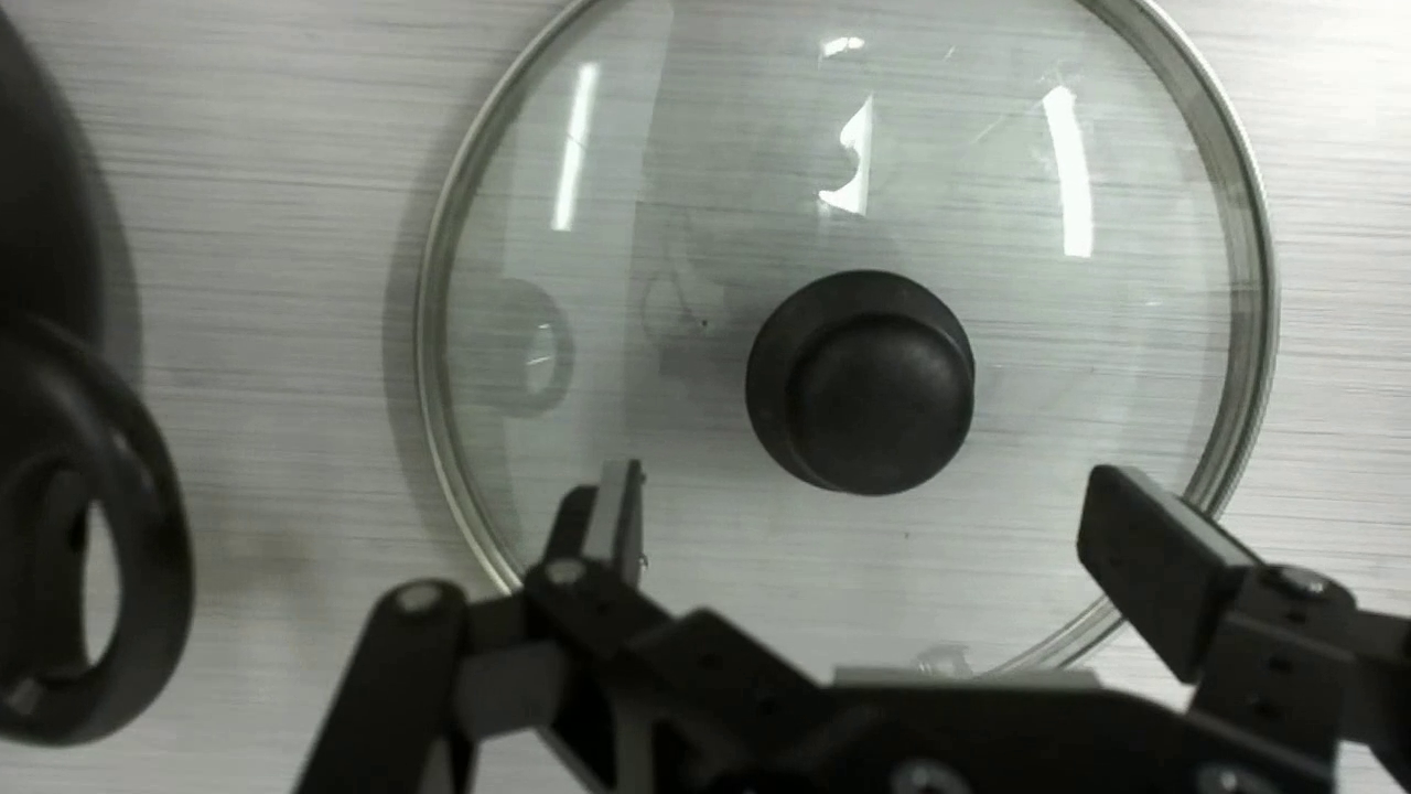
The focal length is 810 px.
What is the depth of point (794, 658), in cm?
27.6
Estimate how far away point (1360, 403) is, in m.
0.25
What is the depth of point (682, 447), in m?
0.26
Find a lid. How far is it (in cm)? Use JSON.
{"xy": [928, 312], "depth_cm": 20.4}
